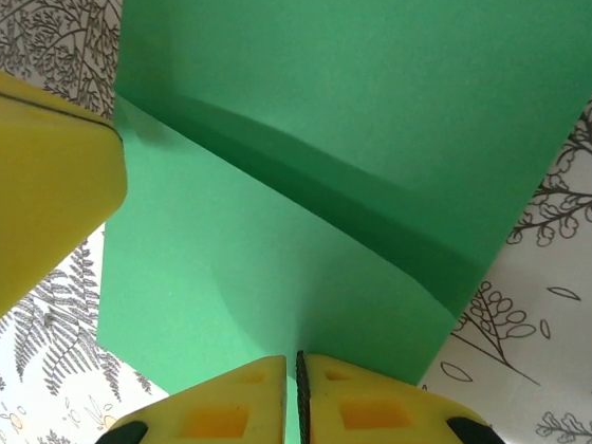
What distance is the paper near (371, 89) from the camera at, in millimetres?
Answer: The depth is 75 millimetres.
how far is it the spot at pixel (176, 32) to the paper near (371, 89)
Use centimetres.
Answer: The distance is about 4.6 centimetres.
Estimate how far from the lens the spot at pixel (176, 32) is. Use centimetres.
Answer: About 9.0 centimetres.
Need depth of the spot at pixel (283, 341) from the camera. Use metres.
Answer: Somewhere near 0.098 metres.
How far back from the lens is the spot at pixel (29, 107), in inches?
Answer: Around 2.7 inches.
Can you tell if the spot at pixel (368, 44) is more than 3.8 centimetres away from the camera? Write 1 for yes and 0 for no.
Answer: 1
